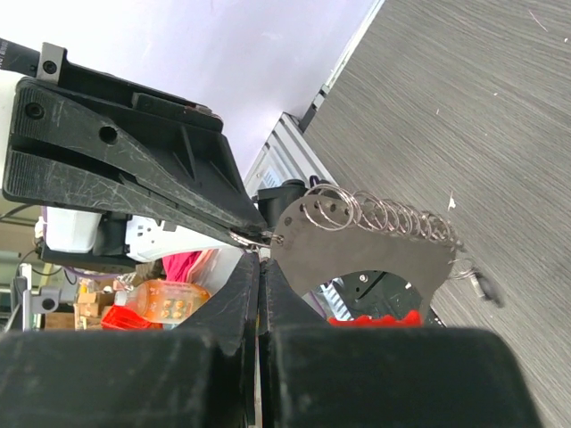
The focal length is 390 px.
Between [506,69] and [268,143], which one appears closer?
[506,69]

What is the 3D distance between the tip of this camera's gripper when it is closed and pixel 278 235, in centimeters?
2.0

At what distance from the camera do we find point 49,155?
171mm

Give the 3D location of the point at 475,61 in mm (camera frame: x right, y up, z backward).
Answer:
(221, 178, -461)

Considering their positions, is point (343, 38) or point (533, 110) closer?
point (533, 110)

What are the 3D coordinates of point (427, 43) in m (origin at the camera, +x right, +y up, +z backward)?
(0.188, 0.226, -0.521)

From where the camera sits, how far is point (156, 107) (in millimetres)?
197

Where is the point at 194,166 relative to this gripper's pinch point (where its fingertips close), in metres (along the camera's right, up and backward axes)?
(-0.034, 0.043, -0.035)

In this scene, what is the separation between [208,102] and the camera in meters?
0.706

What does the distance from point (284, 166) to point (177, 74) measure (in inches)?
9.85

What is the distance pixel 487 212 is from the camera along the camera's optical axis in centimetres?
41.6

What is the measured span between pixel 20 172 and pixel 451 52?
1.614ft

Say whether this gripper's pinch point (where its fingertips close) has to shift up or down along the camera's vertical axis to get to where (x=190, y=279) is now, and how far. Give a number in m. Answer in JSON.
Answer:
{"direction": "down", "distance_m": 0.139}

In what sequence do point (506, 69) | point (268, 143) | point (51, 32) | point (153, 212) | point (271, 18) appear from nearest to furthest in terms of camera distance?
point (153, 212) < point (506, 69) < point (51, 32) < point (271, 18) < point (268, 143)

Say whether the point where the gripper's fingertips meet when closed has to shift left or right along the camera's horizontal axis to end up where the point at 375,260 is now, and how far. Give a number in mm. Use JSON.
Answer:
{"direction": "right", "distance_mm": 53}

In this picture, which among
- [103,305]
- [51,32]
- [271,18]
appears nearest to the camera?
[51,32]

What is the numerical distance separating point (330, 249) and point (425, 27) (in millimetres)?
475

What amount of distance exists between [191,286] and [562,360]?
69.1 centimetres

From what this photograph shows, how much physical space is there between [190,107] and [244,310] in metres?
0.150

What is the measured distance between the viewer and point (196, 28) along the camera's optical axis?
0.614 meters

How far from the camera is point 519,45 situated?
421 mm

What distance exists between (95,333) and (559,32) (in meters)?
0.497

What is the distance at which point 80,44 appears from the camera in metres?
0.567

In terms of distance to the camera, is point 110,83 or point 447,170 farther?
point 447,170

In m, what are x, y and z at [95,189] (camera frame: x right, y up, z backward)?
(-0.088, 0.011, -0.174)

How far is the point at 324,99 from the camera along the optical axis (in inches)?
26.81

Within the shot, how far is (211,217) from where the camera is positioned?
164 millimetres
